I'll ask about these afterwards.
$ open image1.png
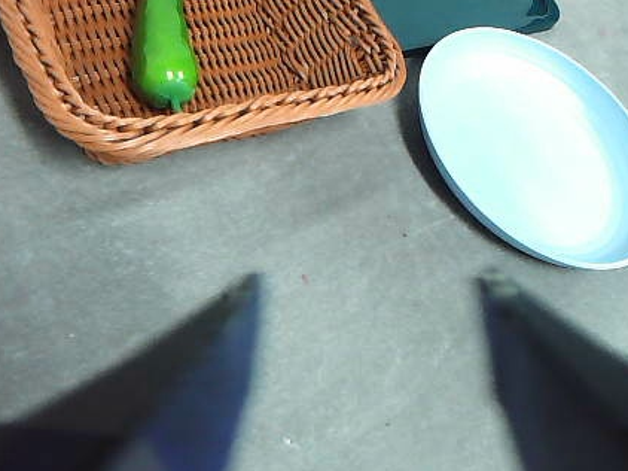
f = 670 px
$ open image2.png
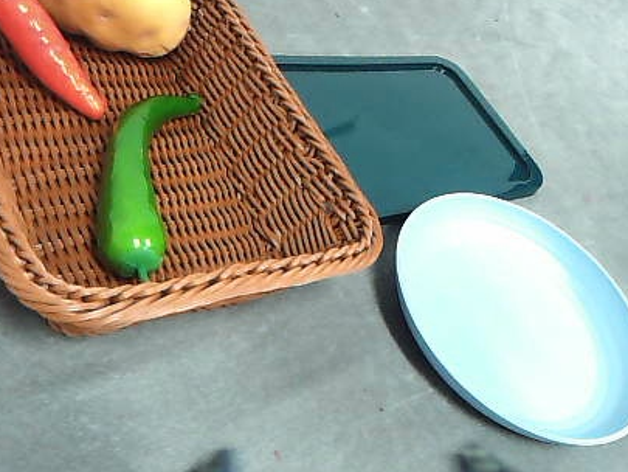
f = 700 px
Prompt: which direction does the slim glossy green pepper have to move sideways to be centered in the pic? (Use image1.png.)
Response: right

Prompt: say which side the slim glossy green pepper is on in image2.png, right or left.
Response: left

